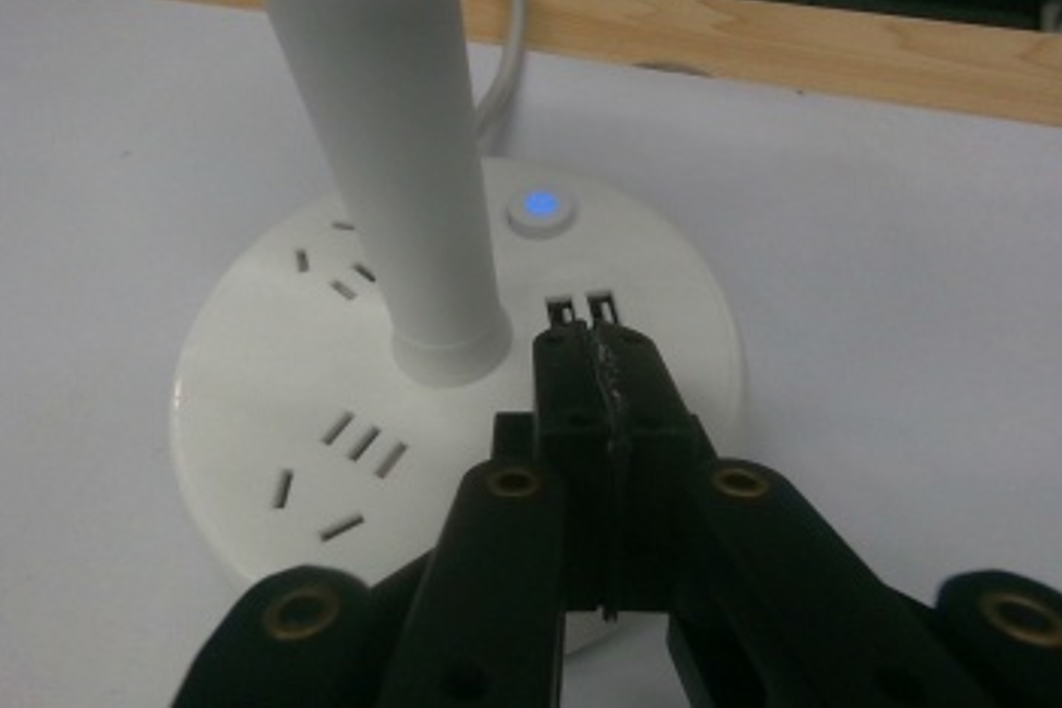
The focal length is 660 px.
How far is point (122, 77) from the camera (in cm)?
25.3
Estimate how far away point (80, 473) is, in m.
0.154
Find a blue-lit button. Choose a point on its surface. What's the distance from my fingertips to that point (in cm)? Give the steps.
Where the fingertips would meet: pixel (574, 382), depth ≈ 11.2 cm
Blue-lit button: pixel (543, 204), depth ≈ 15.3 cm
Ahead = object depth - fingertip depth = 15.3 - 11.2 = 4.1 cm
Right of the fingertips ≈ -0.4 cm
Down from the fingertips ≈ -3.9 cm
Straight-line distance = √(ahead² + right² + down²) = √(4.1² + (-0.4)² + (-3.9)²) = 5.7 cm
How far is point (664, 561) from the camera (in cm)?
7.9
